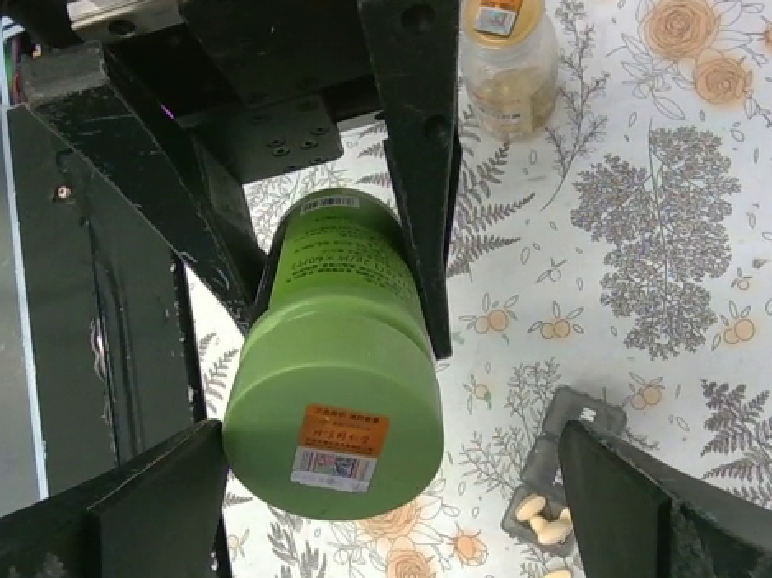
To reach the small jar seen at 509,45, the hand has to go right.
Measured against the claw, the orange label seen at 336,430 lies left.
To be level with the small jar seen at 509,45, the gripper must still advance 0.219 m.
